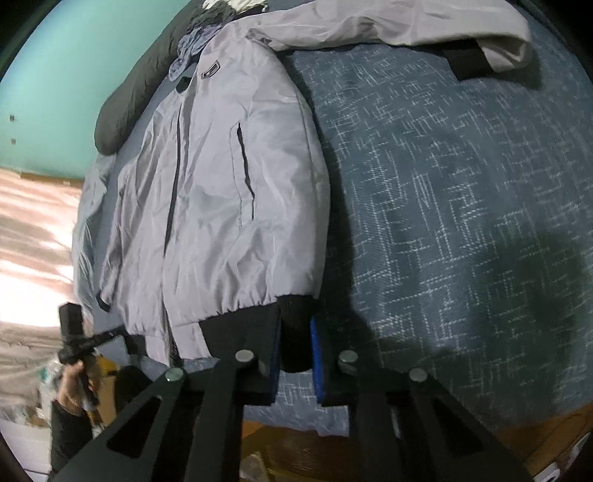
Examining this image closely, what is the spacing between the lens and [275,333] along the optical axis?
3.71 inches

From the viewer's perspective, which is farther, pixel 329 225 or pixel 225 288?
pixel 225 288

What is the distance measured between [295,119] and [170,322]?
0.777 ft

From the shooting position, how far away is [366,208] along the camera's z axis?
13.0 cm

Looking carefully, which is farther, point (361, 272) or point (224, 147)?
point (224, 147)

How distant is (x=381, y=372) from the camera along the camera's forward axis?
0.229ft

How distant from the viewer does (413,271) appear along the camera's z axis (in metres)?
0.107

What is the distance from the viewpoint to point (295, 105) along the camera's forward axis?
0.537 ft

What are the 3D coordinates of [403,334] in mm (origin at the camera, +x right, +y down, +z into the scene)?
(56, 41, 104)

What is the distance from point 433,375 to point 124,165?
3.819ft

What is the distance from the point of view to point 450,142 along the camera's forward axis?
0.102 m

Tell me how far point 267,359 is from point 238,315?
0.091m

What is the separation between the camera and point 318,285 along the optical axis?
0.125 metres

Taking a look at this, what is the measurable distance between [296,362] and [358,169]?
0.124 metres

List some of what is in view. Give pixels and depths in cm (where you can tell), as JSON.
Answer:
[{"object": "bedspread", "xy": [463, 222], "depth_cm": 9.4}, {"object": "dark bolster-like pillow", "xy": [133, 99], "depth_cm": 69.4}, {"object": "black cuff", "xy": [471, 62]}, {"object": "jacket", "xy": [222, 204], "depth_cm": 21.1}, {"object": "teal wall", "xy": [66, 62]}, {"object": "black waistband", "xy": [241, 326], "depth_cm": 16.0}]

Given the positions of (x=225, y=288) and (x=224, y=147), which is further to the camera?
(x=224, y=147)

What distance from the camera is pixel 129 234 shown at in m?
0.389

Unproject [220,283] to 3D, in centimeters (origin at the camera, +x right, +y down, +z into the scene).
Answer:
(-5.8, 2.2, 17.0)
